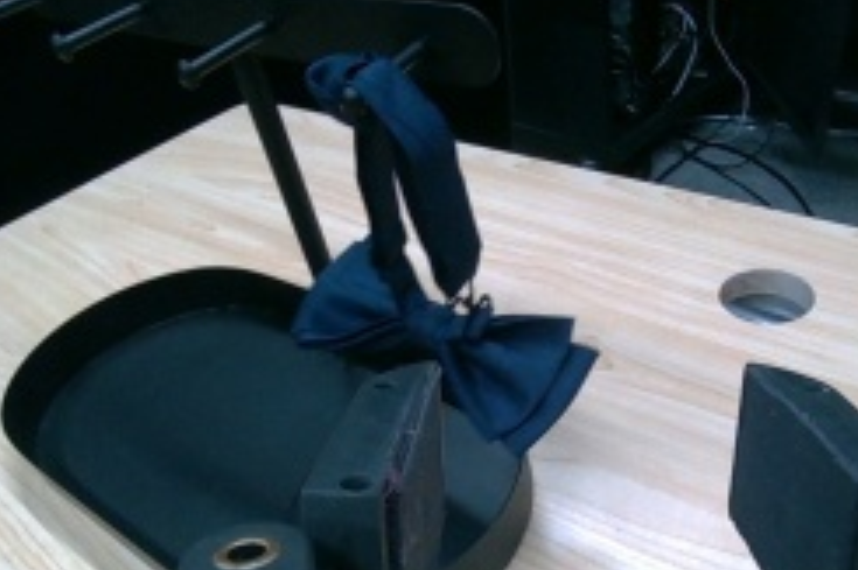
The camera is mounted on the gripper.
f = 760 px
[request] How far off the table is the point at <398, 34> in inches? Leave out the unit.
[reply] 7.1
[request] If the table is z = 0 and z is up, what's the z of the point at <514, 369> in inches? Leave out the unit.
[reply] 3.1
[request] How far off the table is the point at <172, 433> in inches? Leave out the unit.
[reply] 0.0
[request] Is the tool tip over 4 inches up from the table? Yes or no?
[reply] Yes
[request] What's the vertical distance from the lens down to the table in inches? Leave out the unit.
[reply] 10.0
